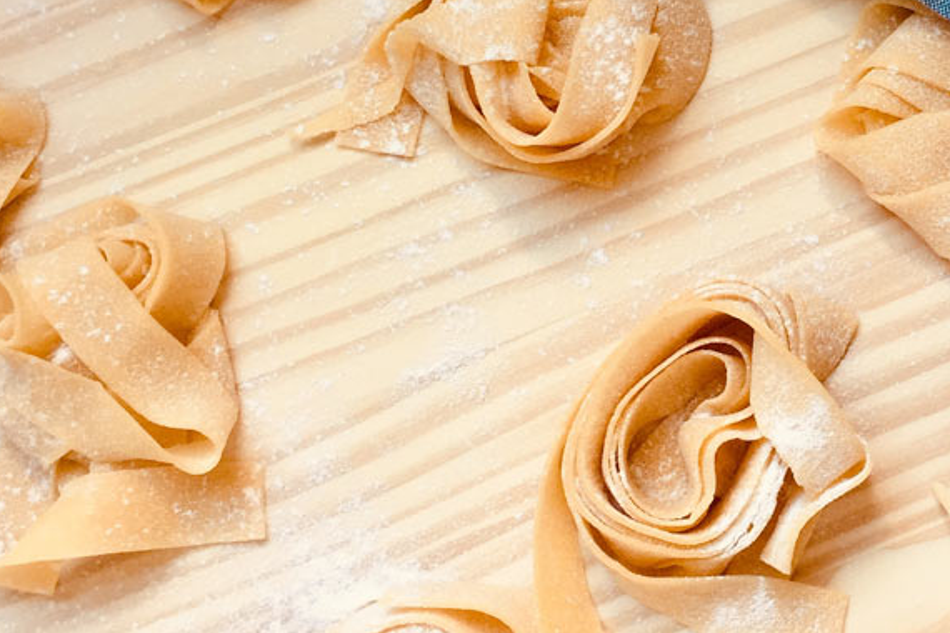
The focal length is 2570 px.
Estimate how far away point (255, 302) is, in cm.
54.3
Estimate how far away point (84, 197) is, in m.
0.548
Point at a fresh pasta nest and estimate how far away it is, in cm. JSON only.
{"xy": [527, 30], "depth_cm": 52.9}
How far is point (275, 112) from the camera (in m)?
0.549
